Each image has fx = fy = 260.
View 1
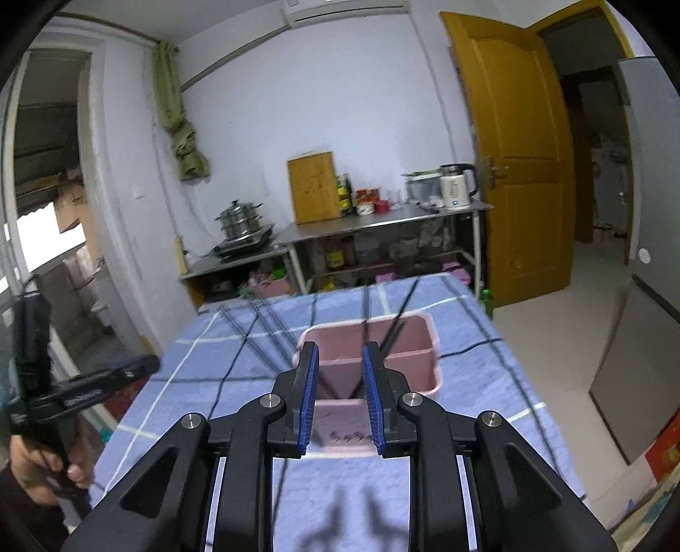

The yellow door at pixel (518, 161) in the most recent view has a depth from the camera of 1.11 m.
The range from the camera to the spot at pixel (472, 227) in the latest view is 1.36 m.
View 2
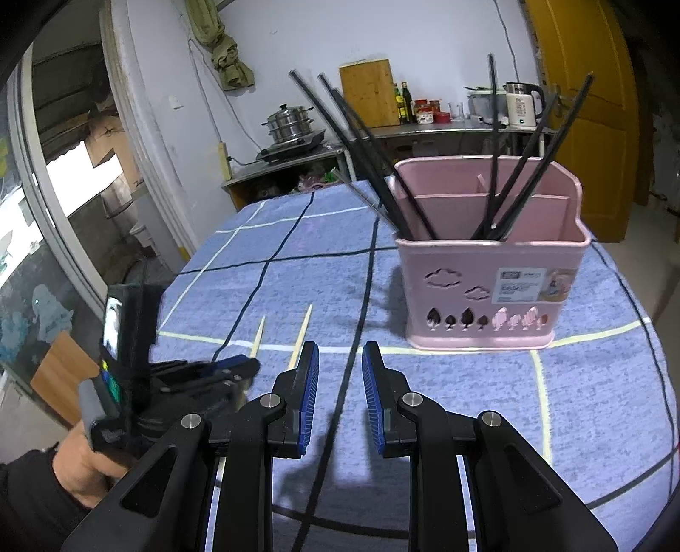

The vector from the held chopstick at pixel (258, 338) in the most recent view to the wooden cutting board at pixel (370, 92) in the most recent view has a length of 1.52 m.
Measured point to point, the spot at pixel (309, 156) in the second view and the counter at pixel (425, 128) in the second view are 0.58 m apart.
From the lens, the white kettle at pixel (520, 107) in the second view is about 0.74 m away.
